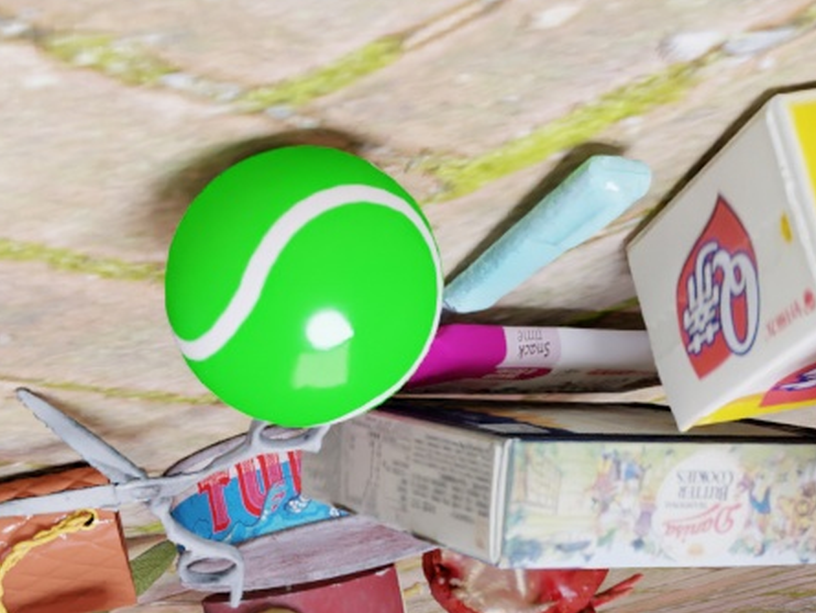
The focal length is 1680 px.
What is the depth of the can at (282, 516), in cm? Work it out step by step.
Opposite edges: (172, 509), (428, 546)
True size ≈ 10.9 cm
Apparent size = sqrt((428 - 172)^2 + (546 - 509)^2) = 259 px
Distance = focal length * true size / apparent size = 1680 * 10.9 / 259 = 70.7 cm
